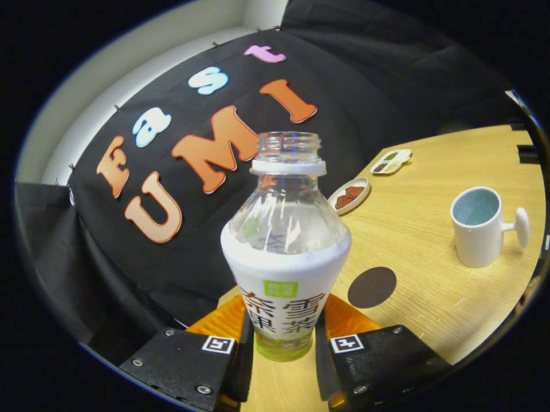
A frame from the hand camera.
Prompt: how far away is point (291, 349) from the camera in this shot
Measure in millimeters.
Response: Roughly 103 millimeters.

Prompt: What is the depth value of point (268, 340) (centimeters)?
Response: Looks like 9.9 centimeters.

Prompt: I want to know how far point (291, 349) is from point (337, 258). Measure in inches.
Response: 4.3 inches

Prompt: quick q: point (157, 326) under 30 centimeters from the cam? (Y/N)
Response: N

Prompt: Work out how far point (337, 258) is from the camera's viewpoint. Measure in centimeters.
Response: Roughly 6.8 centimeters from the viewpoint.

